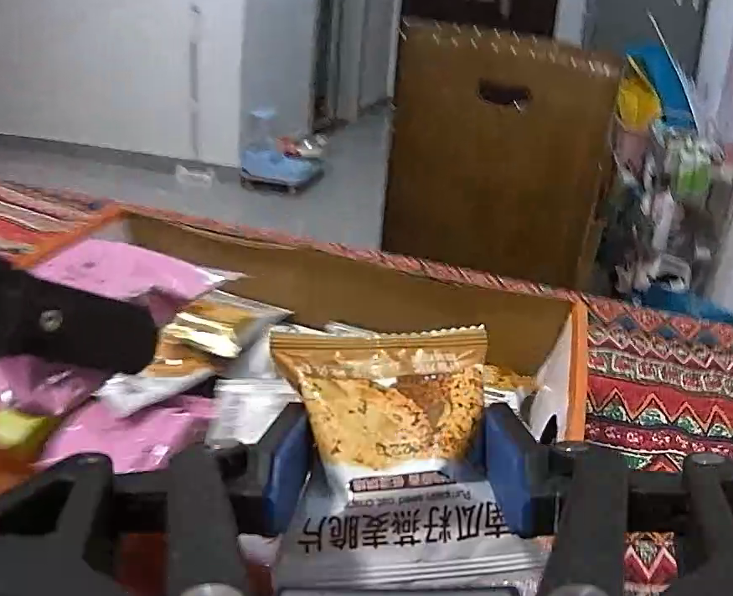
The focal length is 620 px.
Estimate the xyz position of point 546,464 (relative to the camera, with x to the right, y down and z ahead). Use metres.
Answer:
(0.030, 0.028, 0.099)

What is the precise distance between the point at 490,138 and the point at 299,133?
2490 mm

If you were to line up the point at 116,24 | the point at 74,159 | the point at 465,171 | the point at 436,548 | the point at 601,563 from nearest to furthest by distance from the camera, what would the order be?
the point at 601,563 → the point at 436,548 → the point at 465,171 → the point at 116,24 → the point at 74,159

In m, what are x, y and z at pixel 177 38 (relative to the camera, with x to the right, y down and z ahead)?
(-0.897, -1.195, 2.639)

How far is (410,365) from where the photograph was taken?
15.1 centimetres

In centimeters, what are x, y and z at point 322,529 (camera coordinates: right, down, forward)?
(-0.9, 4.7, 12.0)

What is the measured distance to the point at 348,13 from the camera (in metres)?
3.677

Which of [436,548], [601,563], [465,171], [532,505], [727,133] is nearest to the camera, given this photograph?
[601,563]

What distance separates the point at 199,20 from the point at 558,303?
8.819ft

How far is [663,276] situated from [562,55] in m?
1.077

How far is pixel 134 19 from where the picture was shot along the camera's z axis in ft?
8.710

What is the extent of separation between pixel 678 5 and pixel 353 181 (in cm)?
176.8

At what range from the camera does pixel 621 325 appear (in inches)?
18.31

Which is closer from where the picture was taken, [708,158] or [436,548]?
[436,548]

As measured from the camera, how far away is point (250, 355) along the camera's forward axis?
1.220 feet

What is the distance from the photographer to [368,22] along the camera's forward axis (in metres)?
3.977

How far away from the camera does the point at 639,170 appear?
80.53 inches

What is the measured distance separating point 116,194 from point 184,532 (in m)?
2.841

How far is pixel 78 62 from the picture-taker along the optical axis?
286.0 centimetres

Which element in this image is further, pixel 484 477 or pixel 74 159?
pixel 74 159

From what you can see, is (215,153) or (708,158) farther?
(215,153)

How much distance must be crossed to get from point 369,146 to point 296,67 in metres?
0.662

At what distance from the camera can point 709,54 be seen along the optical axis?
7.121ft
